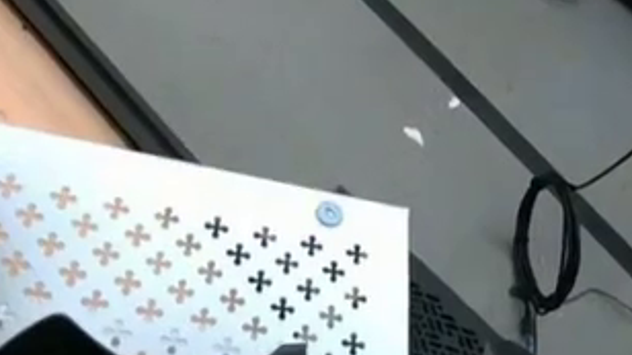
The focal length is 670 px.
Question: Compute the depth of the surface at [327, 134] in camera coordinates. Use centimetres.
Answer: about 153.8 cm

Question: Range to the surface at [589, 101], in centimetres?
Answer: about 187.4 cm

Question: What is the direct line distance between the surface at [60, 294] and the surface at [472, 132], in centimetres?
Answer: about 156.6 cm

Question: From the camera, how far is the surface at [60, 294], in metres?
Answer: about 0.189 m

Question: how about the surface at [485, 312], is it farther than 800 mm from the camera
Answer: yes

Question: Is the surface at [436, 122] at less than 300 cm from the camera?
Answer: yes

